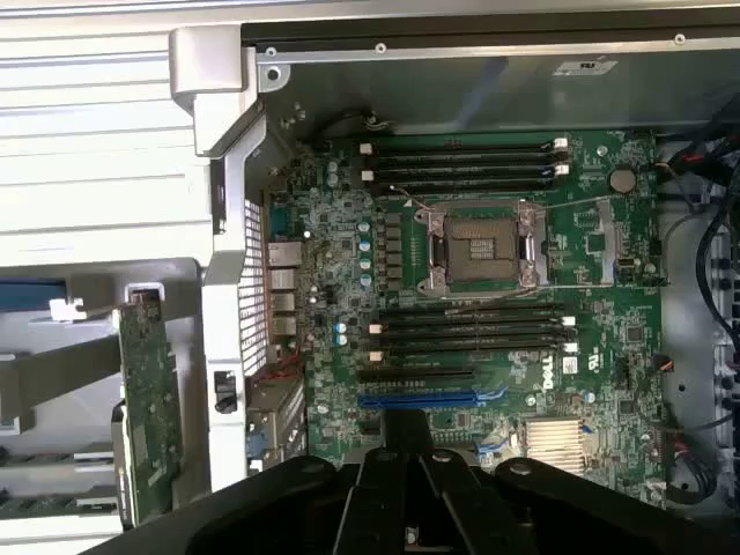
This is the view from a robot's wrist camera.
Input: is the motherboard located at [335, 230] nearer to camera compared to point [354, 515]
Output: Nope.
Input: Quick sanity check: point [592, 404] more than 10 inches out from the camera?
Output: Yep.
Input: How far away from the viewer does point [333, 397] sit (inches)?
Output: 14.2 inches.
Input: what is distance between point [29, 404] and the motherboard located at [335, 230]
Answer in inches.
Output: 8.9 inches.
Input: What is the depth separation between point [29, 404] and point [116, 513], the farther of the two (inches)?
Output: 3.6 inches.
Input: Please tell me the depth of point [405, 214] as seen from the camera. Answer in inches.
Output: 14.1 inches.
